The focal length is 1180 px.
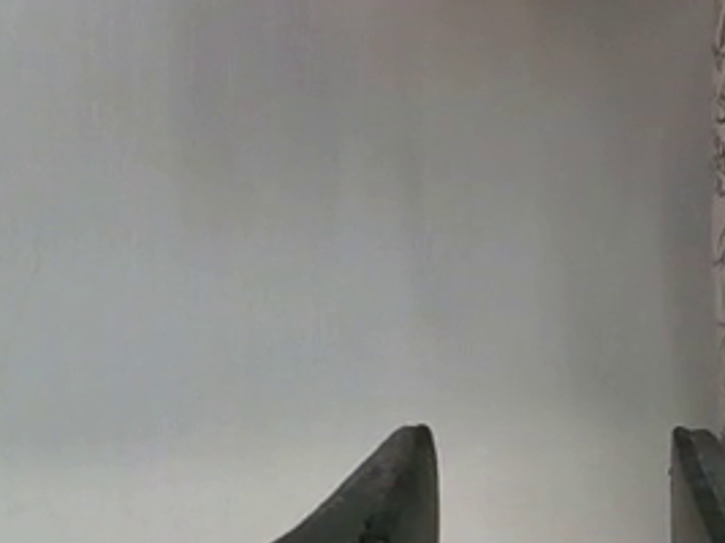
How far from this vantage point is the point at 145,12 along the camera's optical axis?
7.07 inches

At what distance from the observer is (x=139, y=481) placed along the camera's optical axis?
184mm

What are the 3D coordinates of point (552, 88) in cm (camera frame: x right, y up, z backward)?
(3.0, 2.8, -18.0)

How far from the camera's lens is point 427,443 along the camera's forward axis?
0.145m

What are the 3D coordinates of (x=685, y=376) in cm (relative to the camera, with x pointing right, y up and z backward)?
(5.2, -1.7, -18.2)

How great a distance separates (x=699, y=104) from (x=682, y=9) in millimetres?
15

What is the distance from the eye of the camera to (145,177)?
181 millimetres

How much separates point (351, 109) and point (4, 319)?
59mm

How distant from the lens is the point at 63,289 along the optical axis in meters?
0.182

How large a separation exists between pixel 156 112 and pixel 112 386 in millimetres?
41

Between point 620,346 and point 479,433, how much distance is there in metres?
0.026

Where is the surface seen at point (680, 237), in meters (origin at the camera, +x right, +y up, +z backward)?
(0.050, 0.005, -0.181)

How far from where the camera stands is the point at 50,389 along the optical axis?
0.183 metres

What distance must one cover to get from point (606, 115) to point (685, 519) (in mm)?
79

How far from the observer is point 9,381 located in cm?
18.3

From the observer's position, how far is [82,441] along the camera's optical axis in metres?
0.183

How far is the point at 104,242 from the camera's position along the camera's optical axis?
0.595 feet

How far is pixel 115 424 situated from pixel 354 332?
0.124ft
